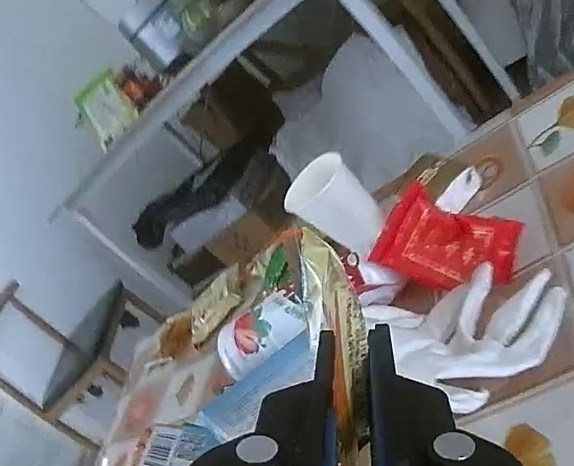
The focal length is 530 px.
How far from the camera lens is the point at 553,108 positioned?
428 mm

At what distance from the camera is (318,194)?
528 mm

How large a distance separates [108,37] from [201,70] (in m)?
1.89

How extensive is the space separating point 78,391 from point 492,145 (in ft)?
4.35

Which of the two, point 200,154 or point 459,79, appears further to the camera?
point 200,154

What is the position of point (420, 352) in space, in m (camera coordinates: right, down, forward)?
(0.081, 0.074, 0.312)

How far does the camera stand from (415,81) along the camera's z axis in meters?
0.92

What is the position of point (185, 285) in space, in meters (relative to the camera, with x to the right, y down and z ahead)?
(-0.350, 0.180, 1.791)

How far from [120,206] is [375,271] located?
1.51m

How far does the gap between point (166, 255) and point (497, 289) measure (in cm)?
155.2

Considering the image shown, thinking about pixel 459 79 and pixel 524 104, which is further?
pixel 459 79

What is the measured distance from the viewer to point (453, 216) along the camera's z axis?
0.37 meters

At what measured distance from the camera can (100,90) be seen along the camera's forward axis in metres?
1.43

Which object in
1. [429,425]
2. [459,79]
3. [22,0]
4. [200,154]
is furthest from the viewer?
[22,0]

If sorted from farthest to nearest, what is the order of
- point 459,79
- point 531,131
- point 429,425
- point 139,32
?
point 459,79
point 139,32
point 531,131
point 429,425

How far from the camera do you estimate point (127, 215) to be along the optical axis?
1.76 metres

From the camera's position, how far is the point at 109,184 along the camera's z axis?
5.832 feet

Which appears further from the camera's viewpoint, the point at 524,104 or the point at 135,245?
the point at 135,245

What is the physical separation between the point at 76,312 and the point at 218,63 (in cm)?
134.3

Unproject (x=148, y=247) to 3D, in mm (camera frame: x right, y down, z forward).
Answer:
(-464, 51, 1719)

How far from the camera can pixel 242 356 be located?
0.43m

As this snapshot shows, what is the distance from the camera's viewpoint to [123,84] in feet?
4.66

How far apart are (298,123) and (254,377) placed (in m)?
1.25
